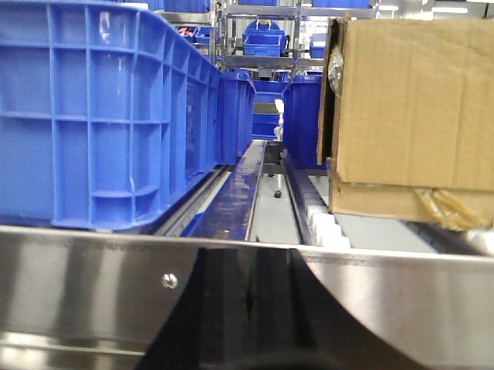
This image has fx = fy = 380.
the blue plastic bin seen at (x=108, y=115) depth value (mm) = 282
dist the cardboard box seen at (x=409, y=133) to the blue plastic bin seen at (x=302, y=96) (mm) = 351
